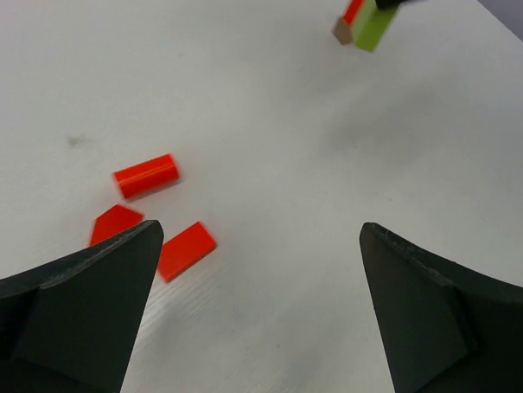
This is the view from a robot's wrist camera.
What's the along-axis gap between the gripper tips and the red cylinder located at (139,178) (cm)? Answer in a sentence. For the fingertips to be even with the red cylinder located at (139,178), the arm must advance 10.2 cm.
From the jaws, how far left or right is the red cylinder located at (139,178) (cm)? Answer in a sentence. Measured left/right from the fingertips, the red cylinder located at (139,178) sits 10.5 cm left.
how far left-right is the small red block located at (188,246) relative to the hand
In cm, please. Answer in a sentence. Laterally, the small red block located at (188,246) lies away from the gripper tips by 6.4 cm left.
